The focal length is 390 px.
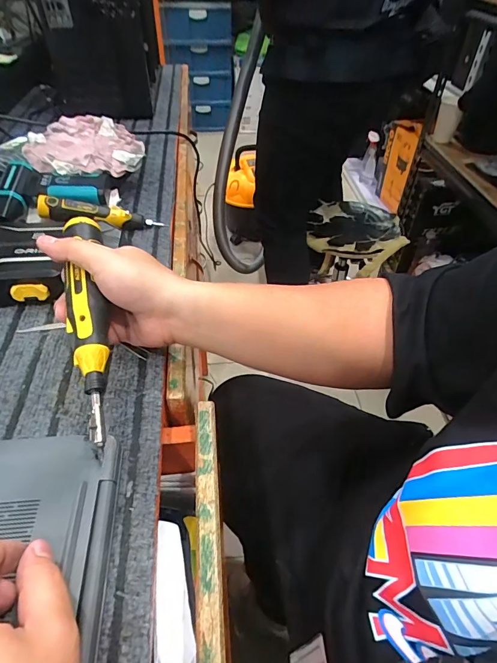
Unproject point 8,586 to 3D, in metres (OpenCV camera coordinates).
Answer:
(-0.141, 0.150, 0.231)

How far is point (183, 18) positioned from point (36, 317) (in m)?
2.49

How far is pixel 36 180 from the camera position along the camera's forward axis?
21.04 inches

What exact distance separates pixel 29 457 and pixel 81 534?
0.248 feet

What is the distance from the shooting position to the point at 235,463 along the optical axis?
1.639 ft

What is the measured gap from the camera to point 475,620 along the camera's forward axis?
22.9 cm

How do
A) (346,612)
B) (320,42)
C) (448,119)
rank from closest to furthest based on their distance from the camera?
(346,612) < (320,42) < (448,119)

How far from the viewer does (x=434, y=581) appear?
0.25 meters

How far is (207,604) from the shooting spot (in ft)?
0.85

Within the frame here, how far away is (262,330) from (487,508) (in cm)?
21.2

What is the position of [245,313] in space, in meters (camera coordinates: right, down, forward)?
(-0.002, -0.017, 0.356)

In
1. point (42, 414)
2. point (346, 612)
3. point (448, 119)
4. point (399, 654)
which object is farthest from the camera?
point (448, 119)

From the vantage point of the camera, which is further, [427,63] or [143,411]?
[427,63]

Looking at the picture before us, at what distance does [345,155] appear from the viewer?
124.6cm

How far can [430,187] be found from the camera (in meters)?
1.36

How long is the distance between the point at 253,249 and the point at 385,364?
1564 mm

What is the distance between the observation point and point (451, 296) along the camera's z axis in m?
0.33

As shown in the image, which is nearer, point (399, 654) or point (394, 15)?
point (399, 654)

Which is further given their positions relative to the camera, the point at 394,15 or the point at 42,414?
the point at 394,15

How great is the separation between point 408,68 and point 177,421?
3.282 feet

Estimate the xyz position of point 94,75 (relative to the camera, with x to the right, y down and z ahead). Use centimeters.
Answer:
(-30.1, -49.9, 76.9)

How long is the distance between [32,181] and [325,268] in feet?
3.77

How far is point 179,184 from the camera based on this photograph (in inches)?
25.88
